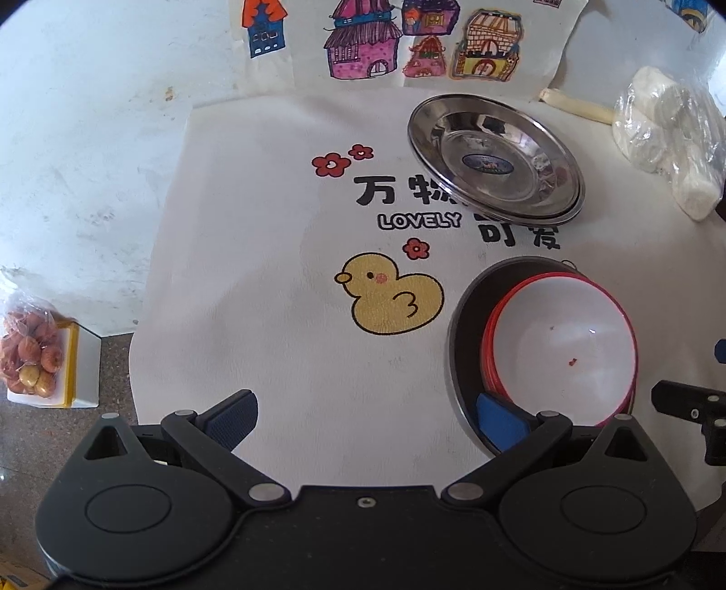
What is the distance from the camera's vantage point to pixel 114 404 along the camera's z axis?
0.777 meters

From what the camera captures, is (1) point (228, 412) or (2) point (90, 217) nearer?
(1) point (228, 412)

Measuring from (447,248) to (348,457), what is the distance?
16.1 cm

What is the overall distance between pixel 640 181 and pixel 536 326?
0.340m

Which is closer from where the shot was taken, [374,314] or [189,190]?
[374,314]

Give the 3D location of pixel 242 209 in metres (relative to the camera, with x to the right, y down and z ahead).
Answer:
(-0.099, -0.081, 0.248)

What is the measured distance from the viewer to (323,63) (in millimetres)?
290

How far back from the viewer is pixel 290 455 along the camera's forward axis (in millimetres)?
183

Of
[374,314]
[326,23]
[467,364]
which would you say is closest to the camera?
[467,364]

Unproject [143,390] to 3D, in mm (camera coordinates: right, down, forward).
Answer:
(-148, 52, 184)

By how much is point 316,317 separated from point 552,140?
0.283 metres

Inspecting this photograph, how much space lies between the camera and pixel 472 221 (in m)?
0.256

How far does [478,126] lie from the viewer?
0.287m

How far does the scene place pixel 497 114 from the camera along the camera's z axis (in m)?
0.282

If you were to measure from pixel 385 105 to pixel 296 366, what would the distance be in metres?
0.281

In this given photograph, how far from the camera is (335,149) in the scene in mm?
278

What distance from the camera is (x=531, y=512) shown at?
0.162ft

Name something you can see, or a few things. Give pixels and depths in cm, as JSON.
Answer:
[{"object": "box", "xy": [87, 371], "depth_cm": 73.7}, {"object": "dark metal bowl", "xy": [463, 345], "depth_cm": 16.2}]
